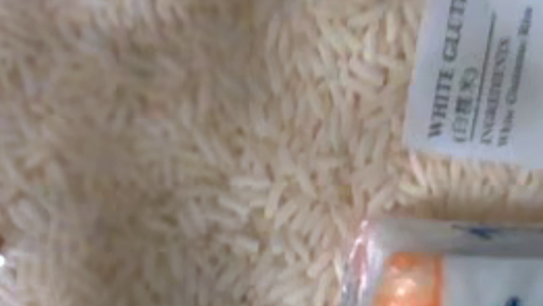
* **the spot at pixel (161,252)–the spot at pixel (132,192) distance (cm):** 1.0
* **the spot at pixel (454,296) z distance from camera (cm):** 8.2
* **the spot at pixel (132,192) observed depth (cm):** 10.8
